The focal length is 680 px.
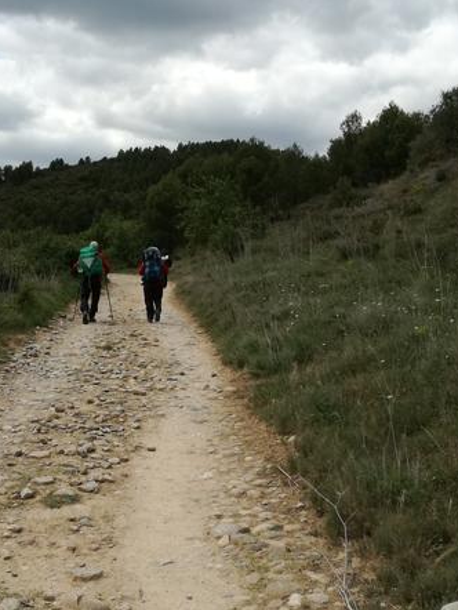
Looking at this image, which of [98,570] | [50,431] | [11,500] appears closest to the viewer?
[98,570]

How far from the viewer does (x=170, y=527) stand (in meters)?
5.55

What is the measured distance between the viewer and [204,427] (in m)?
8.41

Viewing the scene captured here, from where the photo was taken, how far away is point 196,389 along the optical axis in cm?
1034

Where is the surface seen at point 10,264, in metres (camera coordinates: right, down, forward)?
(-7.07, -1.32, 21.57)

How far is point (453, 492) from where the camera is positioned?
201 inches

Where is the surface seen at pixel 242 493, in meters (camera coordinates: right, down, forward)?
(0.12, 1.74, 6.28)

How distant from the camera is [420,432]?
6.27m

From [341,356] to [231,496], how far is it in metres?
3.16

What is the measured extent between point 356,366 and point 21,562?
4872mm

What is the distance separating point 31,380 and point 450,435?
6.95 m

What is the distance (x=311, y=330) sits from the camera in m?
10.9

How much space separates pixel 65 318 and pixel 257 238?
45.0 ft

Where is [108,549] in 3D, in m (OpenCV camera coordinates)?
(-0.92, 1.88, 5.11)

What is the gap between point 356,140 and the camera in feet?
204

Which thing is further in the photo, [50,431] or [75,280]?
[75,280]

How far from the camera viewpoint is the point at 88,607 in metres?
4.26

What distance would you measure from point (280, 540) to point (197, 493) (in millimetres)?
1271

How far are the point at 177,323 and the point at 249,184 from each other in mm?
37050

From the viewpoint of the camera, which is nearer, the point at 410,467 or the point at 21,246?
the point at 410,467

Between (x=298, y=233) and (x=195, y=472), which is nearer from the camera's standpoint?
(x=195, y=472)

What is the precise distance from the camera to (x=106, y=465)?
690 centimetres

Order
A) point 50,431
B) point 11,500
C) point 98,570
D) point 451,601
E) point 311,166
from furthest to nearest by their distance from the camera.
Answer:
point 311,166, point 50,431, point 11,500, point 98,570, point 451,601
